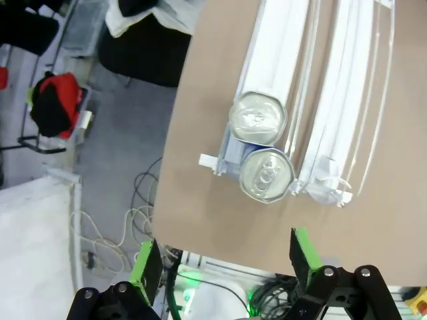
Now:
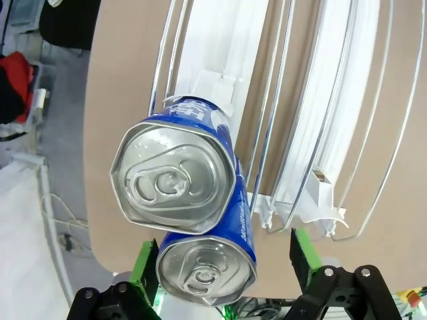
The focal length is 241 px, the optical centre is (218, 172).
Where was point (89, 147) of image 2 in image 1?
[172, 132]
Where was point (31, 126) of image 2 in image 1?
[73, 144]
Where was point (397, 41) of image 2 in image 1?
[382, 70]
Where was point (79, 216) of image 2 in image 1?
[106, 236]
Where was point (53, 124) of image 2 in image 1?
[94, 146]
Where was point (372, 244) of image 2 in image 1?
[378, 226]
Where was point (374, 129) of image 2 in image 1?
[369, 131]
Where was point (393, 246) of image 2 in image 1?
[396, 231]
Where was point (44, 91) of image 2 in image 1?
[90, 113]
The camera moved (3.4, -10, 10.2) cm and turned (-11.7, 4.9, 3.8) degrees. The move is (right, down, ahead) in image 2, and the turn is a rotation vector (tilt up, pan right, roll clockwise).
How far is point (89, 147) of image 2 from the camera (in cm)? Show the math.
Same point in image 1: (172, 132)
Lens distortion: too large to triangulate
Depth by eye: about 23.6 cm
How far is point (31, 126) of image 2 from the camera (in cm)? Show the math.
Same point in image 1: (73, 144)
Lens distortion: too large to triangulate
Depth by eye: about 102.1 cm
